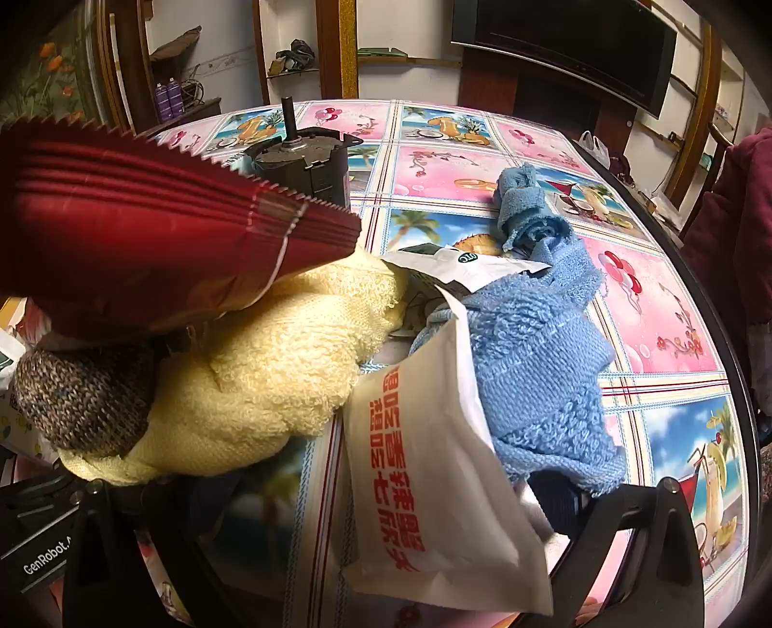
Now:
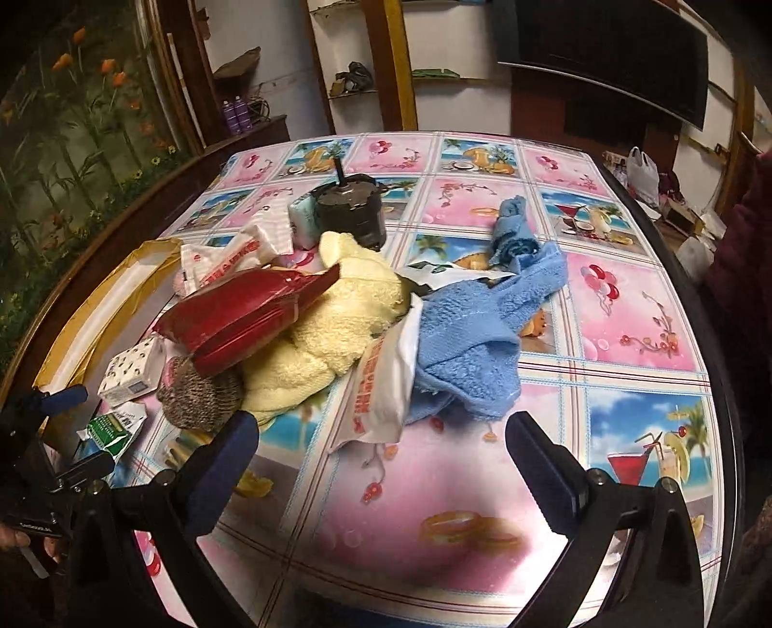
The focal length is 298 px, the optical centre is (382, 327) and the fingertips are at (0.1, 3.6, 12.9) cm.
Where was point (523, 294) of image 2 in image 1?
[581, 294]
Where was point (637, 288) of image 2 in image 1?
[653, 279]
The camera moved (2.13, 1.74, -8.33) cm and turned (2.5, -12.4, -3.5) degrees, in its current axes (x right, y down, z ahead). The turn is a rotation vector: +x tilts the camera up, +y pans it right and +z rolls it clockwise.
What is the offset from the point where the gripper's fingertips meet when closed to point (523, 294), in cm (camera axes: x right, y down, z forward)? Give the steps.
Same point in image 1: (581, 294)
Lens distortion: large, but it mostly cancels out here
Corrected for the turn = (581, 294) rotated by (-2.5, 12.4, 3.5) degrees = (693, 319)
Shift in x = 693 - 523 = 170 px
Pixels from centre = 693 - 382 = 311 px
Depth = (focal length × move right - pixels from centre × move ahead) / shift = (298 × 2.13 - 311 × (-8.33)) / 170 = (634.74 - (-2590.63)) / 170 = 3225.37 / 170 = 19.0 cm
Right of the camera ≈ 9.8 cm
Down from the camera ≈ -2.2 cm
Offset = (right, down, depth) - fingertips = (9.8, -2.2, 19.0) - (0.1, 3.6, 12.9) = (9.7, -5.8, 6.1) cm
Between the fingers? no
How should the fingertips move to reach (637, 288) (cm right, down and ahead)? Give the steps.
Same point in image 1: (653, 279)
Lens distortion: too large to triangulate
Estimated depth ≈ 20.0 cm
Right of the camera ≈ 23.8 cm
Down from the camera ≈ -3.6 cm
Offset = (right, down, depth) - fingertips = (23.8, -3.6, 20.0) - (0.1, 3.6, 12.9) = (23.7, -7.2, 7.1) cm
Between the fingers? no
